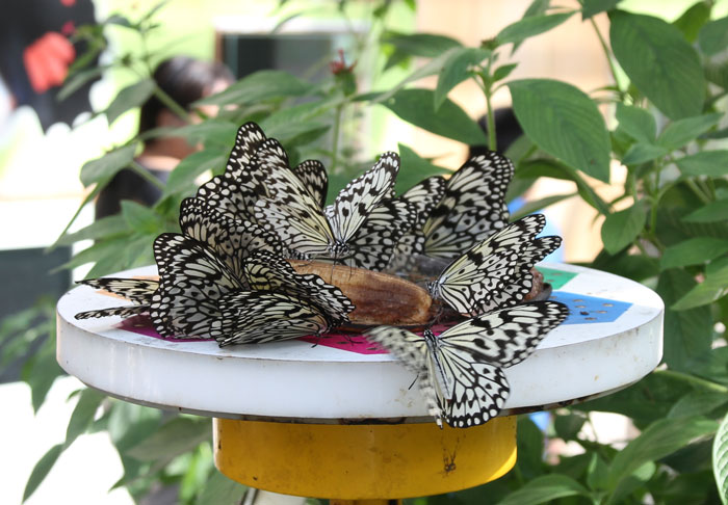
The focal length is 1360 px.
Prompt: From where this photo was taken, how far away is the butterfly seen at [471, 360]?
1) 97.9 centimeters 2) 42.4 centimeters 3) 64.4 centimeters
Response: 3) 64.4 centimeters

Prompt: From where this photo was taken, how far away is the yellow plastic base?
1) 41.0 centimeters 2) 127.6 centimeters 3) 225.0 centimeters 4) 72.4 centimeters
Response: 4) 72.4 centimeters

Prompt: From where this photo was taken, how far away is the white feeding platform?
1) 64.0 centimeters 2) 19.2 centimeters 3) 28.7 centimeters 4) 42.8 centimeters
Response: 1) 64.0 centimeters

